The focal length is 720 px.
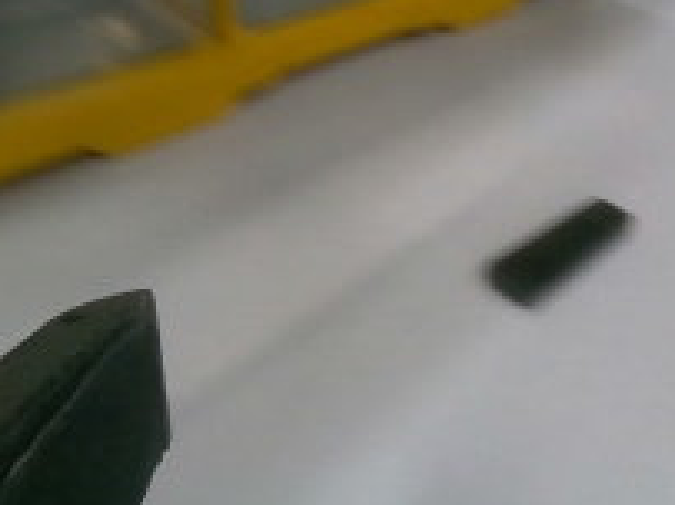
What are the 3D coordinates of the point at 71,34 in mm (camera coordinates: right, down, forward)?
(-87, -72, 251)

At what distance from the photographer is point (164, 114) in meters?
0.28

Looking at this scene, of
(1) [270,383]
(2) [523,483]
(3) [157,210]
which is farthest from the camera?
(3) [157,210]

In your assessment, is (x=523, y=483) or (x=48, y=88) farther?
(x=48, y=88)

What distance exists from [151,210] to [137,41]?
0.218 feet

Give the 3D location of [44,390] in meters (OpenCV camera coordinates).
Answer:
(-0.028, 0.013, 0.072)

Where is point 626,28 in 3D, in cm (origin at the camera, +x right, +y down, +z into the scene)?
(16.1, -12.5, 39.1)

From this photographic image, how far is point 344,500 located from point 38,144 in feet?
0.52

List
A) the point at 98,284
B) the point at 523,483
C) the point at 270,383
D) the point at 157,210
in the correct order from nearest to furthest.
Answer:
1. the point at 523,483
2. the point at 270,383
3. the point at 98,284
4. the point at 157,210

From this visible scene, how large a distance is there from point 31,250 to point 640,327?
0.616 ft

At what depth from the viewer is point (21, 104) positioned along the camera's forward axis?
24.8 centimetres

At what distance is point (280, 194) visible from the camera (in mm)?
258

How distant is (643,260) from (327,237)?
10.8cm

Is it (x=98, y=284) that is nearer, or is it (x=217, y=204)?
(x=98, y=284)

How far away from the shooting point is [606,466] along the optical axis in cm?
17.5

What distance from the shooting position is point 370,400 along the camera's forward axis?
190mm

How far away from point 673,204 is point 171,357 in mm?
190

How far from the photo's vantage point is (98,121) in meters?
0.26

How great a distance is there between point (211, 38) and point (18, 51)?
7.2 centimetres

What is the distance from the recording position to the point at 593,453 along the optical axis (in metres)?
0.18

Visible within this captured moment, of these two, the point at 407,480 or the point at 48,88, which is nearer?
the point at 407,480

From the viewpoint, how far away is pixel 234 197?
0.838 feet

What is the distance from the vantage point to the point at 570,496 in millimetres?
168
